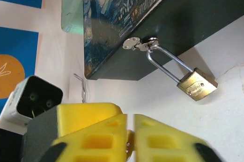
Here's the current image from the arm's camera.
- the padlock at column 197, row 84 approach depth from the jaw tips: 7.6 centimetres.
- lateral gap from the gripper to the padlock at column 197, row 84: Right: 6.4 centimetres.
